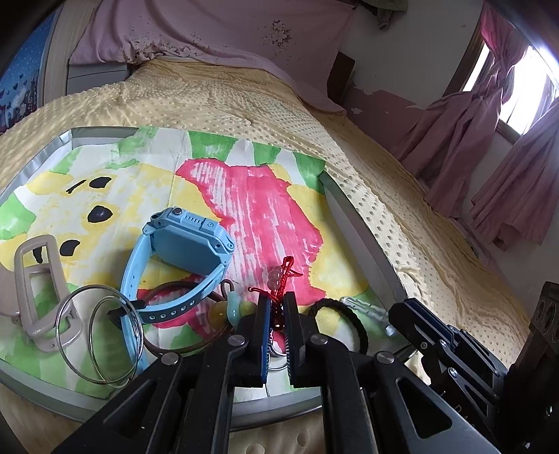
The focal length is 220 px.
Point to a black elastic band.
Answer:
(352, 319)

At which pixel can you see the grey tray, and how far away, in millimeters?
[363, 231], 216 millimeters

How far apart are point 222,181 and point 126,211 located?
4.15 inches

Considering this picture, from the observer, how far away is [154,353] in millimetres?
90

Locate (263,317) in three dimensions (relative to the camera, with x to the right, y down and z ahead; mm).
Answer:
(-6, 34, 96)

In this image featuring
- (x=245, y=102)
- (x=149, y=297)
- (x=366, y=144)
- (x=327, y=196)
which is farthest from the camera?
(x=366, y=144)

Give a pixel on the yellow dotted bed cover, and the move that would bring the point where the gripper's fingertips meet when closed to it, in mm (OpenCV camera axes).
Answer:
(245, 101), offset (-95, -467, 419)

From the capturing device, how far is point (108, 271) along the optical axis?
107 mm

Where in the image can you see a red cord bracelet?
[281,279]

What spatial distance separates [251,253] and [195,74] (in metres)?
0.98

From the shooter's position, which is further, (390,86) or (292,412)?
(390,86)

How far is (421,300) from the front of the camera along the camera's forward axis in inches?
8.73

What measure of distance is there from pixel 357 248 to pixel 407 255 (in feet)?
0.43

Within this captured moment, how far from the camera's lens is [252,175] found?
23.6 cm

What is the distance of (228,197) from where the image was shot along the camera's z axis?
8.17 inches

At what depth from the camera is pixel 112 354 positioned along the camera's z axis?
78 millimetres

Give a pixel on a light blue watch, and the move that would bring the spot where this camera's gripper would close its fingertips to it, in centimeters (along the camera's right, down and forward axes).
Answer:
(189, 251), offset (-4.8, -3.0, -1.7)

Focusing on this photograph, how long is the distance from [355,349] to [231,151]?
0.23m

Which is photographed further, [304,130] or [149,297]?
[304,130]

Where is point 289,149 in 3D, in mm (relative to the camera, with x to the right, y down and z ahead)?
(24, -177, 377)

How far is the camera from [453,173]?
619 millimetres

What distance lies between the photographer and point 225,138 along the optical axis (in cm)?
22.3
